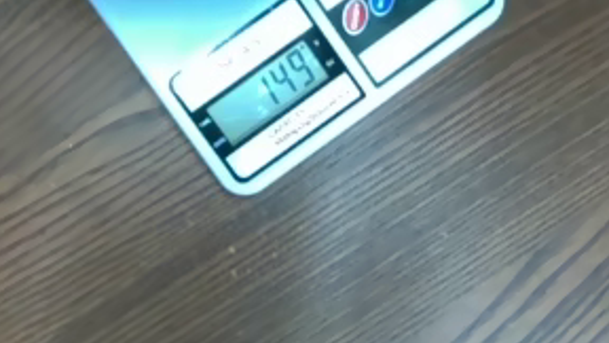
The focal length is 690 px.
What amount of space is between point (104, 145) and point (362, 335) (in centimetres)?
14.7

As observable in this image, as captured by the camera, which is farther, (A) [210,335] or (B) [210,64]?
(A) [210,335]

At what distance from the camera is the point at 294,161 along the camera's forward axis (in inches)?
11.97

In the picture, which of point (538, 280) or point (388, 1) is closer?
point (388, 1)

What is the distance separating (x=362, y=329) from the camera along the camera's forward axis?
0.321m

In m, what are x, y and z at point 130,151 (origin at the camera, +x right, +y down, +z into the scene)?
(-0.081, -0.009, 0.314)

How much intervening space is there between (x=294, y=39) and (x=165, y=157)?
0.080 metres

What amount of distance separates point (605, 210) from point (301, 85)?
15.5 centimetres

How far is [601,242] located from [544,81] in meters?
0.080

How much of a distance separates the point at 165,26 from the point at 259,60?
1.68 inches

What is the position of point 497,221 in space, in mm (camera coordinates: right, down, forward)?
(89, 23, 324)

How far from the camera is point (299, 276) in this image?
1.046 feet

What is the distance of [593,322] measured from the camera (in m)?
0.327

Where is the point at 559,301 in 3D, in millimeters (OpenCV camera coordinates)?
(118, 60, 326)

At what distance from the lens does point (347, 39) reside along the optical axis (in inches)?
11.86

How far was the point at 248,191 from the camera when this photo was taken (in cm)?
30.3

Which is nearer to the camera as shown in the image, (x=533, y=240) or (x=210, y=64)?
(x=210, y=64)

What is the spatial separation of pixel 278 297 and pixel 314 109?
88mm

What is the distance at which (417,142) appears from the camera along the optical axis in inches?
12.65

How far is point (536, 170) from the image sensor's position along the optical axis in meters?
0.325

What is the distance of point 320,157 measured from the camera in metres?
0.319
